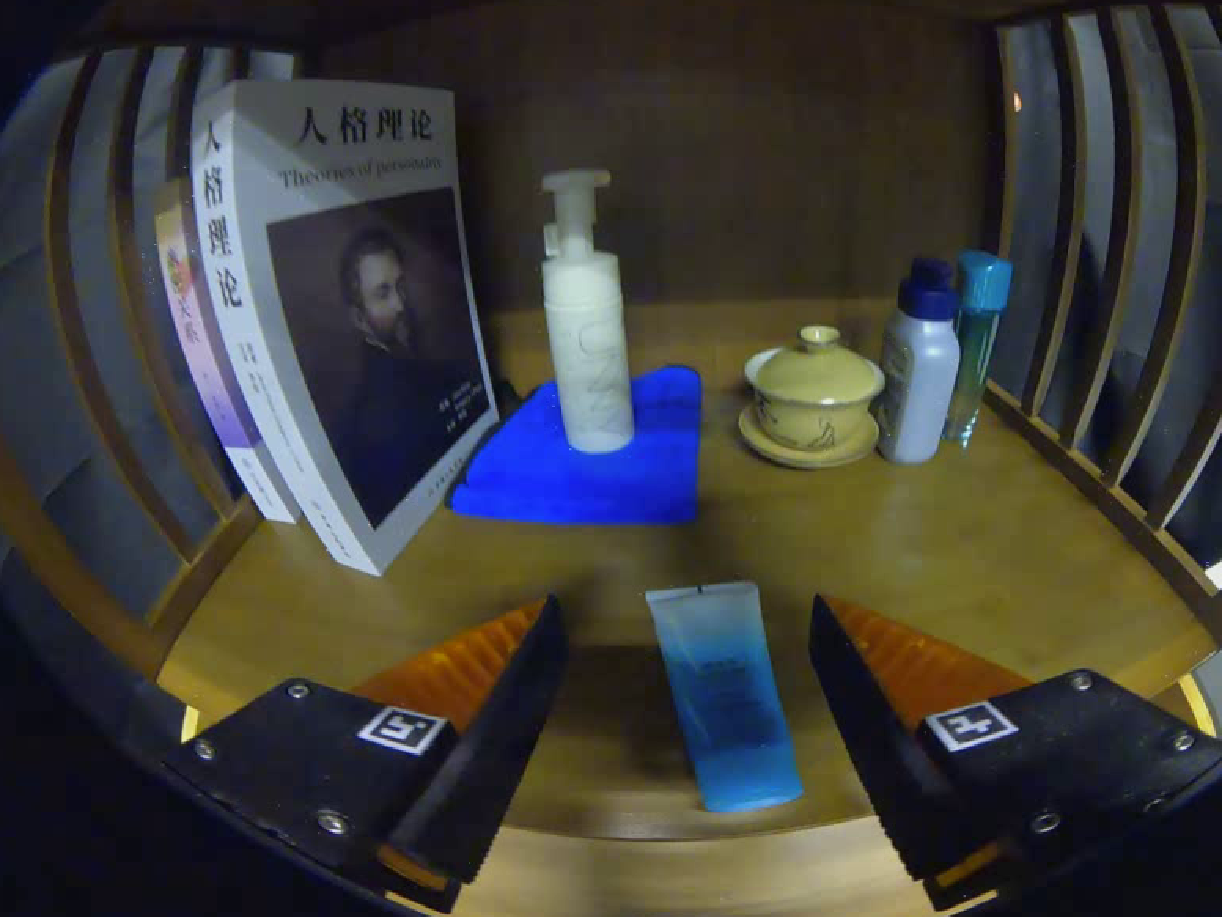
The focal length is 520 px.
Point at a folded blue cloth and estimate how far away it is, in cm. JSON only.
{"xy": [590, 469], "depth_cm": 27.3}
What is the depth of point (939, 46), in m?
0.261
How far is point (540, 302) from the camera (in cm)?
36.5
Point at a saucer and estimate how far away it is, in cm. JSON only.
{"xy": [812, 458], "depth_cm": 28.9}
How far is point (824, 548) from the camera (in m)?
0.240
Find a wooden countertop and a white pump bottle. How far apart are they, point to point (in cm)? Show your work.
Wooden countertop: pixel (985, 560), depth: about 21.7 cm
White pump bottle: pixel (587, 316), depth: about 26.0 cm
Offset in the image plane: about 24.9 cm
Depth offset = 26.0 - 21.7 = 4.3 cm
Total distance = sqrt(offset in the image plane^2 + depth offset^2) = sqrt(24.9^2 + 4.3^2) = 25.3 cm
